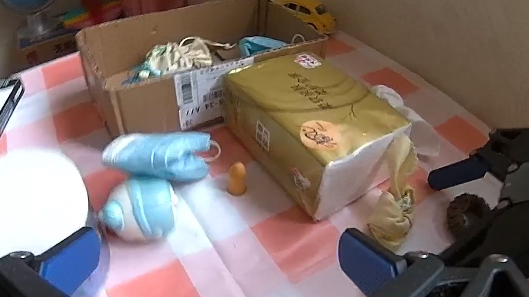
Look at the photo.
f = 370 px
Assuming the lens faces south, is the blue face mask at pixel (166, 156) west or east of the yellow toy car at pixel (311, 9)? east
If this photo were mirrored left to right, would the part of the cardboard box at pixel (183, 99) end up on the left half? no
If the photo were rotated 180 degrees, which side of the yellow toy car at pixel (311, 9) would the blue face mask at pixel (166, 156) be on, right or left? right
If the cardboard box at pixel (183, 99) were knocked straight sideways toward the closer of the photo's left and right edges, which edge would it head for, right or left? left
